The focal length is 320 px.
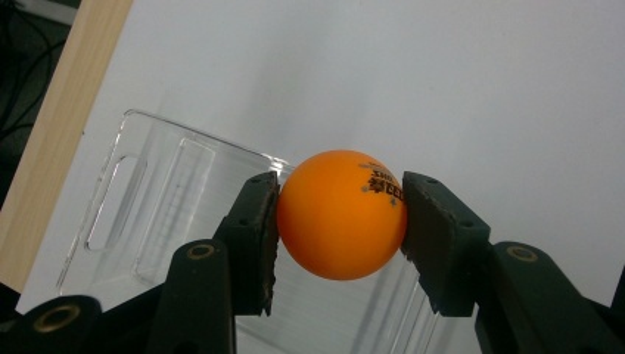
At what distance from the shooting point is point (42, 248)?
361 millimetres

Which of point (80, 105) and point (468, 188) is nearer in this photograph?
point (468, 188)

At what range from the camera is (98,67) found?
0.381 m

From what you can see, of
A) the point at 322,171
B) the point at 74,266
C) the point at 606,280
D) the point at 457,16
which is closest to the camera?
the point at 322,171

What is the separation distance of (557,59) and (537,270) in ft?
0.904

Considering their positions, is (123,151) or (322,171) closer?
(322,171)

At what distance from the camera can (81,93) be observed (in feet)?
1.256

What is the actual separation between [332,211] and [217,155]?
10.22 inches

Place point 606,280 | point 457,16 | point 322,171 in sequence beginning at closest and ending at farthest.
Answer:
point 322,171
point 606,280
point 457,16

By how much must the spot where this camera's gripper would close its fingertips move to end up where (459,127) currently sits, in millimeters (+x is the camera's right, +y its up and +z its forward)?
(114, 49, 155)

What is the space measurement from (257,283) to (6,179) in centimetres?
163.5

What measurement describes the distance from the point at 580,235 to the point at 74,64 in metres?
0.552

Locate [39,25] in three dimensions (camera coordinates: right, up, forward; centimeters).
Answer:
(-107.8, 59.7, 125.3)

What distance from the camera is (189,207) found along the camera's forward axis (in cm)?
31.6

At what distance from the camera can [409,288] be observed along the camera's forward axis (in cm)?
26.3

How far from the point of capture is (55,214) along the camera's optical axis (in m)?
0.362

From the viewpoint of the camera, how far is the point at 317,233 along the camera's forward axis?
7.7 centimetres

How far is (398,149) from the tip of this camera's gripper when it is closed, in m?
0.180

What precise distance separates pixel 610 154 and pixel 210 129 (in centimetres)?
34.3

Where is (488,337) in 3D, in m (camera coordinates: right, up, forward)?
(0.035, -0.032, 0.063)

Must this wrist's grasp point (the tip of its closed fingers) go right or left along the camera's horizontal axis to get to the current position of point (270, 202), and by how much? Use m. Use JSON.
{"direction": "left", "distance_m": 0.021}

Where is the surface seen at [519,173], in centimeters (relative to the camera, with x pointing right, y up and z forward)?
(16.6, 0.3, 25.5)

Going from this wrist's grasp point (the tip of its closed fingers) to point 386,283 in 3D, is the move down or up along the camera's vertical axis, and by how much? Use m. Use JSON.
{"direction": "down", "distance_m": 0.082}

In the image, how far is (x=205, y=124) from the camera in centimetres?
32.5

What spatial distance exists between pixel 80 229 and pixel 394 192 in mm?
389

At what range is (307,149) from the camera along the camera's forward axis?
0.974ft
